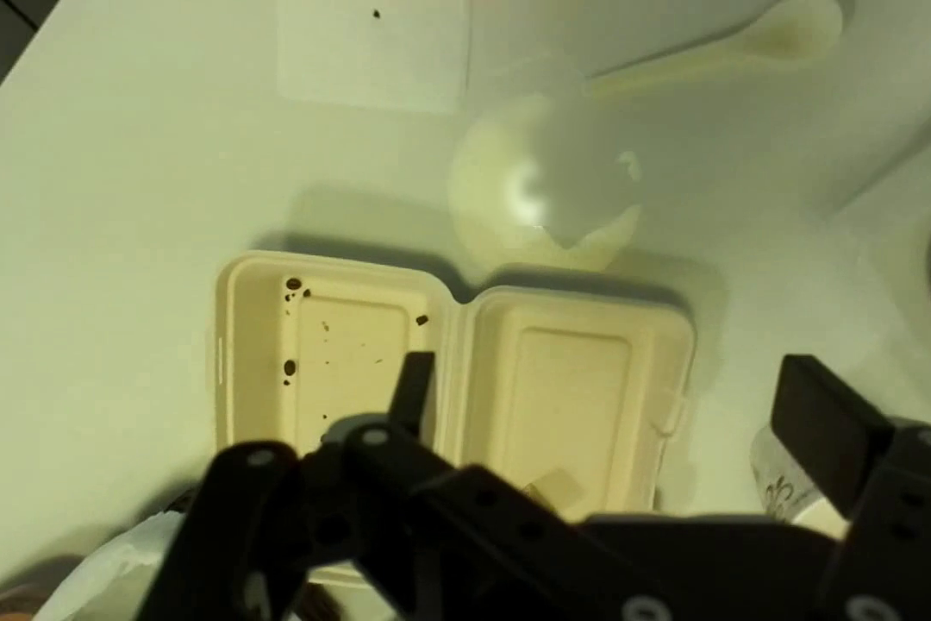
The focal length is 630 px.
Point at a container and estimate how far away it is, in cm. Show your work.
Pixel: (559, 360)
Opposite edges: (216, 355), (676, 420)
Apparent size = sqrt((676 - 216)^2 + (420 - 355)^2) = 465 px
True size ≈ 30.7 cm
Depth = focal length * true size / apparent size = 630 * 30.7 / 465 = 41.6 cm
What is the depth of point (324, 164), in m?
0.42
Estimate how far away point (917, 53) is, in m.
0.36
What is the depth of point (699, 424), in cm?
44.2
